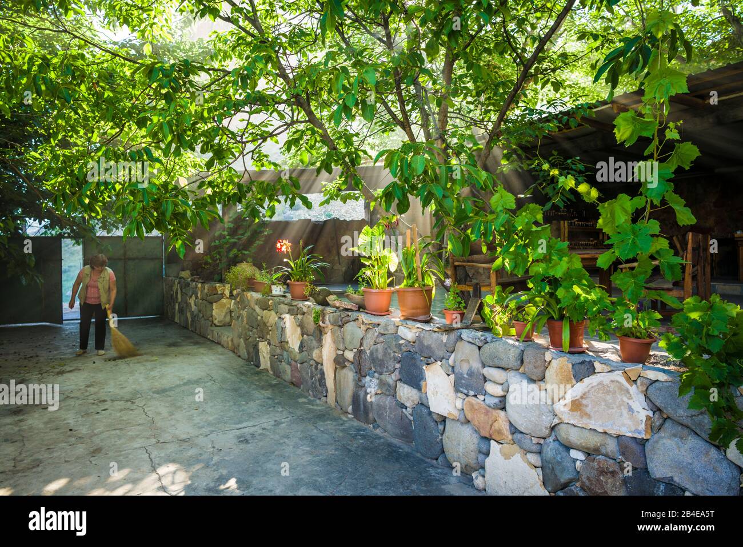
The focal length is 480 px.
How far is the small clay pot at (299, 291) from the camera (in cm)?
585.2
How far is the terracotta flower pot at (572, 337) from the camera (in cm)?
285.5
